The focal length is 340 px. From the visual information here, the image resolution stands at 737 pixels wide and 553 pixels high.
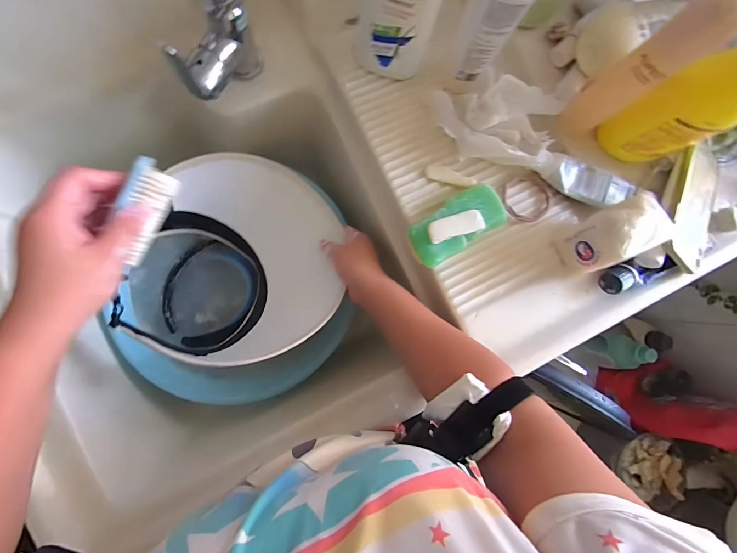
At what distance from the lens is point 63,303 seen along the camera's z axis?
227 mm

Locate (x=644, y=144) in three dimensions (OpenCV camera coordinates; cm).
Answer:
(29.4, -14.1, 36.5)

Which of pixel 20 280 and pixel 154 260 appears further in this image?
pixel 154 260

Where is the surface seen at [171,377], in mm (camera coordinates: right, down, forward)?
(-268, 137, 465)

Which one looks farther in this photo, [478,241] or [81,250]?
[478,241]

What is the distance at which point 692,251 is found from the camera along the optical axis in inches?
15.76

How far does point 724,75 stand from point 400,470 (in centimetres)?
40.6

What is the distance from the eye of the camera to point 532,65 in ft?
1.333

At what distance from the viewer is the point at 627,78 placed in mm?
330

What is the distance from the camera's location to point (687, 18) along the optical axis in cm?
26.6

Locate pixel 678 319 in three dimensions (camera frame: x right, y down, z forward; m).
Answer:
(1.051, 0.144, 1.160)

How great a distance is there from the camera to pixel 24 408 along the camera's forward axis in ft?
0.724

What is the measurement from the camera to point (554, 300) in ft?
1.281

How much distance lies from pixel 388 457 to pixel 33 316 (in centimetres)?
24.4

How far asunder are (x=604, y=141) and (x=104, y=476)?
26.85 inches

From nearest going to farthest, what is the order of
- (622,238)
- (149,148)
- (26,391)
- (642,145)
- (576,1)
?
(26,391) → (622,238) → (642,145) → (576,1) → (149,148)

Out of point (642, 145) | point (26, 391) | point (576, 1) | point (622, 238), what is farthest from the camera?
point (576, 1)

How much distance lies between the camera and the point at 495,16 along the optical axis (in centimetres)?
30.7

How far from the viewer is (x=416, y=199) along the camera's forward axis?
0.391 m

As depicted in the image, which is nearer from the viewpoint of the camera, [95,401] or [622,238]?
[622,238]

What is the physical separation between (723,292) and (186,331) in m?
1.392

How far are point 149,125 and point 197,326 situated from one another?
11.22 inches

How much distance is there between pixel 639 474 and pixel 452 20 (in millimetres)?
1552
